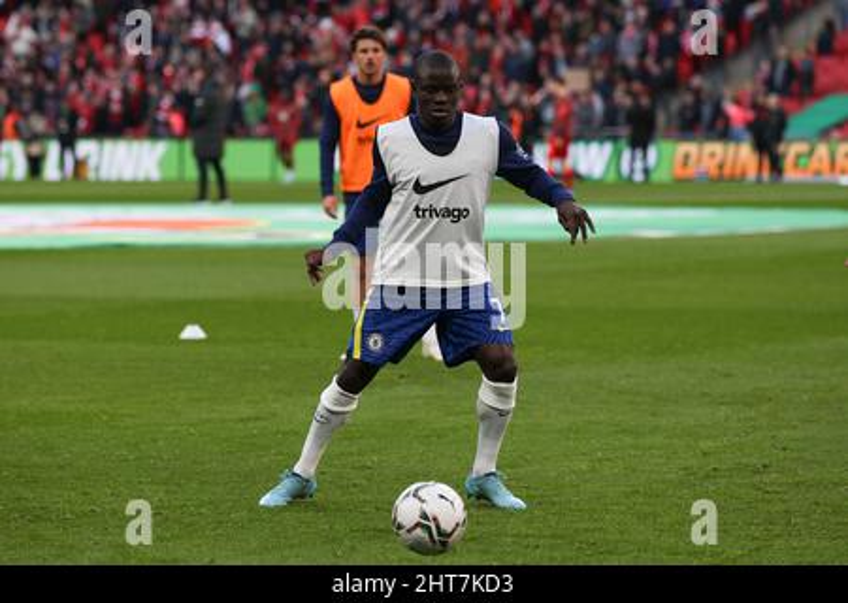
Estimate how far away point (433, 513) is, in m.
8.031
